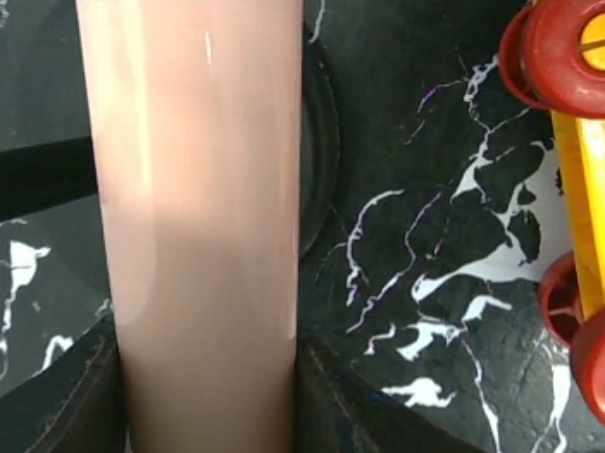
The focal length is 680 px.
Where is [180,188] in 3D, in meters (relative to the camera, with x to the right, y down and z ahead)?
(-0.018, -0.005, 0.096)

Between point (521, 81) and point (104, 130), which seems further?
point (521, 81)

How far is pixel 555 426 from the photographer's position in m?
0.204

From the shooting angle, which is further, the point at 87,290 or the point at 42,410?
the point at 87,290

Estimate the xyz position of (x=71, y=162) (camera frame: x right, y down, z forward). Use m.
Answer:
(-0.058, -0.016, 0.165)

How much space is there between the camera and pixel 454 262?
0.203m

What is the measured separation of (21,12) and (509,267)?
0.183 meters

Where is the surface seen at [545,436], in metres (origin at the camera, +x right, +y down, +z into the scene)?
(0.071, 0.062, 0.205)

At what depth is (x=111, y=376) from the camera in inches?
4.23

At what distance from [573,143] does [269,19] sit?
8.0 cm

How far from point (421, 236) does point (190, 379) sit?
0.367 feet

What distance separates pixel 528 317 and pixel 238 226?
0.126 metres

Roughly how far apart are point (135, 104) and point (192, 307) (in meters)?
0.032

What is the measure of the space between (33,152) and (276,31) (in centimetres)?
8.7

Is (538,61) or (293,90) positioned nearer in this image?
(293,90)

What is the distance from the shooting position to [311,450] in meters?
0.105

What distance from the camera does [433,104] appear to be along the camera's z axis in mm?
195

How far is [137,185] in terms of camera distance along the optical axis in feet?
0.320

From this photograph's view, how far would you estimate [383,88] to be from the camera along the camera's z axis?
0.198 metres

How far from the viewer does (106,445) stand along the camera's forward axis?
9.9cm

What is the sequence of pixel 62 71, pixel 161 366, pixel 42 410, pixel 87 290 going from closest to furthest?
pixel 42 410 → pixel 161 366 → pixel 62 71 → pixel 87 290

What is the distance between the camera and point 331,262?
21.5 centimetres

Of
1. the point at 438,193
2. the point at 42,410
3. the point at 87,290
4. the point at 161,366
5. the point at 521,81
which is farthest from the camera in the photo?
the point at 87,290
